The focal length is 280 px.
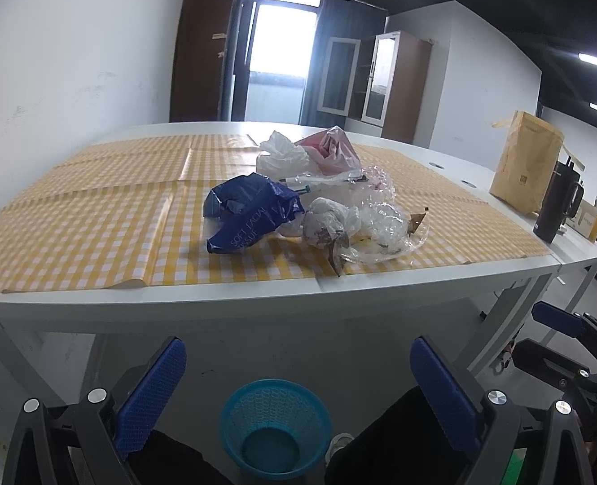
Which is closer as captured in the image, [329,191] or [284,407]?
[329,191]

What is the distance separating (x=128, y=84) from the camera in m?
1.052

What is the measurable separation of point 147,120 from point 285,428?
187.1 cm

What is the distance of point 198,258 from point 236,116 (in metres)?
3.525

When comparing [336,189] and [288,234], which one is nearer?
[288,234]

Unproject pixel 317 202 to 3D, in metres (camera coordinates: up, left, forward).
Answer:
(0.040, -0.019, 0.274)

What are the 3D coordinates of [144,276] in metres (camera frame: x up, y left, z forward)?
(-0.028, 0.136, 0.214)

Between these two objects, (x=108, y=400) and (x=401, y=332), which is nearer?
(x=108, y=400)

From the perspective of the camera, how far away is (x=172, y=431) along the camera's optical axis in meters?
0.644

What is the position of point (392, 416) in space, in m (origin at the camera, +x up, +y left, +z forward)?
(-0.284, -0.156, 0.369)

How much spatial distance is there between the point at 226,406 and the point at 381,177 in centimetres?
59.2

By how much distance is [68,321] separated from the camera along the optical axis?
18.0 centimetres

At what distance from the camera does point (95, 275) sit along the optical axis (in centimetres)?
21.0

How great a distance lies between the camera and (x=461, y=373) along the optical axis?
0.251 feet

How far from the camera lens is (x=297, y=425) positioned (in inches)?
26.59

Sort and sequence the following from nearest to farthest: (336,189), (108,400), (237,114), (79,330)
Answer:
(108,400), (79,330), (336,189), (237,114)

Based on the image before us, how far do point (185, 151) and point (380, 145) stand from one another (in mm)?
827

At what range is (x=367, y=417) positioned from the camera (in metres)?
0.786

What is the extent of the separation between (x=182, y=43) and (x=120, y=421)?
2.718m

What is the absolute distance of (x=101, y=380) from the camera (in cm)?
72.1

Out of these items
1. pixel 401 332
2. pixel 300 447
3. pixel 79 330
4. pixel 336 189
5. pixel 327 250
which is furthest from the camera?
pixel 401 332

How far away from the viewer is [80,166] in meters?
0.500

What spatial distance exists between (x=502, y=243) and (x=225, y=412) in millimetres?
706
